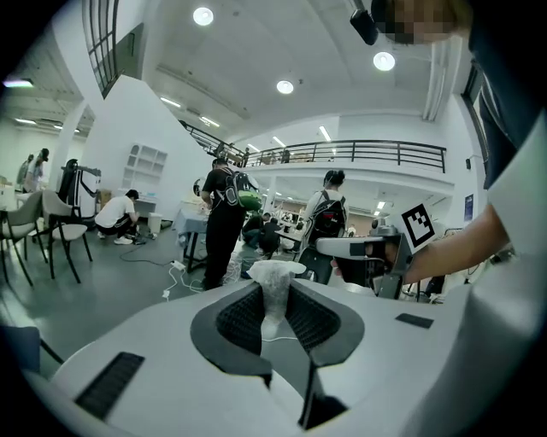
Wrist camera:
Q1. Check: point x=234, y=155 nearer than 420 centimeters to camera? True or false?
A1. false

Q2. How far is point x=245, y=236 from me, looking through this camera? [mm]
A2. approximately 4170 millimeters

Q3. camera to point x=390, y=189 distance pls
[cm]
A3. approximately 355.2 centimeters

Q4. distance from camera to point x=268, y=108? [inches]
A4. approximately 242.6 inches

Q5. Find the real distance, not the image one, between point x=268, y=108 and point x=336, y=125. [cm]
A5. approximately 390.6 centimeters

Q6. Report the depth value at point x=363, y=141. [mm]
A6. approximately 3752 millimeters

